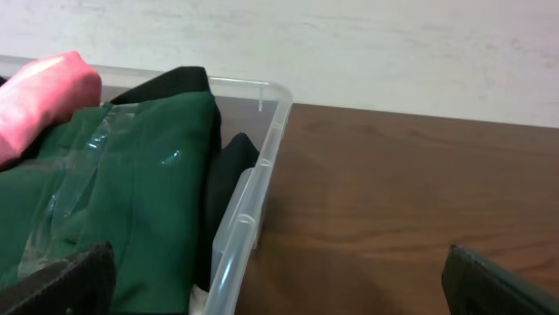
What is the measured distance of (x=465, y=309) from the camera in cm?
8.4

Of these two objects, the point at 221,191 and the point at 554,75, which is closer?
the point at 221,191

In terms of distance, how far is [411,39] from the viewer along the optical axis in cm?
53.9

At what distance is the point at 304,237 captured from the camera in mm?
336

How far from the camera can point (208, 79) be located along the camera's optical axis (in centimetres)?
30.5

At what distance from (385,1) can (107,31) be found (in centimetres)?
47.3

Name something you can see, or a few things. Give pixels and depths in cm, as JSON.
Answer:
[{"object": "green garment", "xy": [107, 201], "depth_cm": 17.5}]

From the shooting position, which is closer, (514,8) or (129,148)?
(129,148)

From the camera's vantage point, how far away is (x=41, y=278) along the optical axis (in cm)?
7.4

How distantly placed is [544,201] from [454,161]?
0.365 feet

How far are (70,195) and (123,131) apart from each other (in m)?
0.061

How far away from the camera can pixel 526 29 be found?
51.6 cm

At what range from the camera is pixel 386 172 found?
0.441 metres

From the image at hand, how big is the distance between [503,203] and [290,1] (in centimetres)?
41.2

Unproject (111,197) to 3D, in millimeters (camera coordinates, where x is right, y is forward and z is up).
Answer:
(-90, 178, -21)

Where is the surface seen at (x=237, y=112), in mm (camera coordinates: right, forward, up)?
(-42, 330, 45)

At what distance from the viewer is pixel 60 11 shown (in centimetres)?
56.7

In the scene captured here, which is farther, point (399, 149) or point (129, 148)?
point (399, 149)
